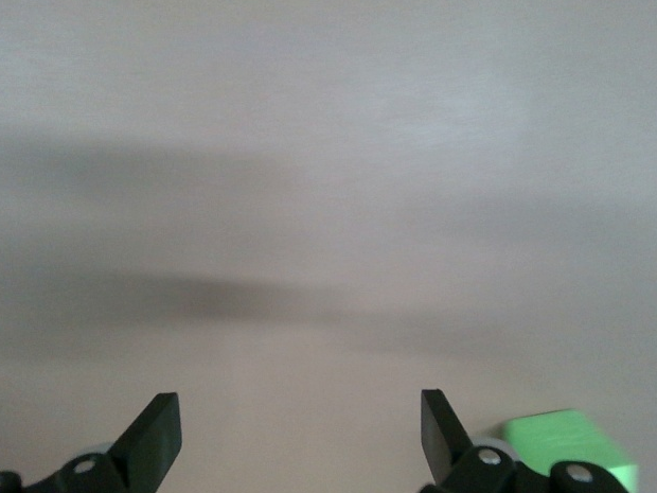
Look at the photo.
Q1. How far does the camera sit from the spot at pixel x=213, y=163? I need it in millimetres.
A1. Approximately 254 millimeters

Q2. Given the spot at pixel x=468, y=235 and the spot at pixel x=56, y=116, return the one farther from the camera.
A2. The spot at pixel x=468, y=235

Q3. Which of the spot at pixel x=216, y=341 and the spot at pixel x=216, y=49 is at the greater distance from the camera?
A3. The spot at pixel x=216, y=341

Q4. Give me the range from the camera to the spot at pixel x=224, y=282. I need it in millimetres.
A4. Approximately 275 millimeters

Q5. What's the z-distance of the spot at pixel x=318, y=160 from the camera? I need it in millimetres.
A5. Approximately 260 millimeters

